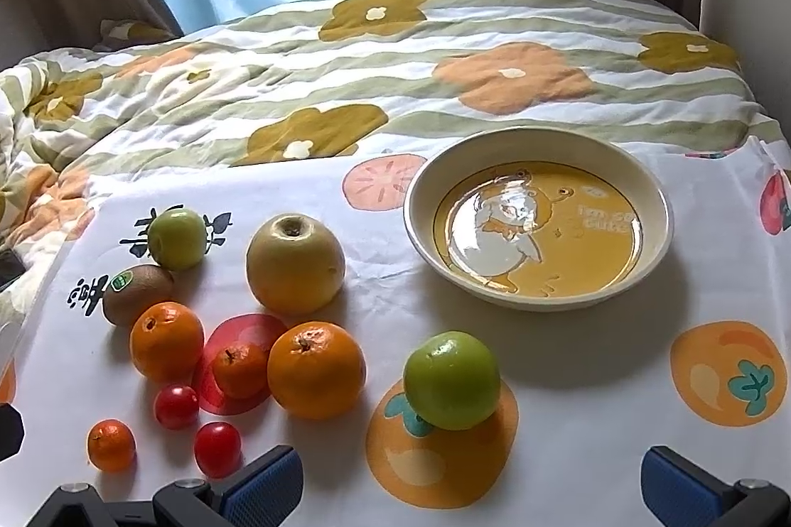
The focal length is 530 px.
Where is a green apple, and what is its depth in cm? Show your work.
Pixel: (450, 374)
Endpoints: (451, 331), (451, 430)
Apparent size = 430 - 331 = 99 px
Real size ~ 5.5 cm
Depth = focal length * real size / apparent size = 530 * 5.5 / 99 = 29.4 cm
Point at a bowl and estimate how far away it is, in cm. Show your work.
Pixel: (533, 217)
Endpoints: (406, 194), (669, 242)
Apparent size = sqrt((669 - 406)**2 + (242 - 194)**2) = 267 px
Real size ~ 19.4 cm
Depth = focal length * real size / apparent size = 530 * 19.4 / 267 = 38.5 cm
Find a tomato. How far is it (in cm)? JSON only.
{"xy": [217, 448], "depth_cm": 28.4}
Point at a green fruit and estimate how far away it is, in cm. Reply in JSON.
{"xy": [178, 234], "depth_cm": 37.4}
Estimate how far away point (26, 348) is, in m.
0.356
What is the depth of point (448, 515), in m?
0.278
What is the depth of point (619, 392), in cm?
31.8
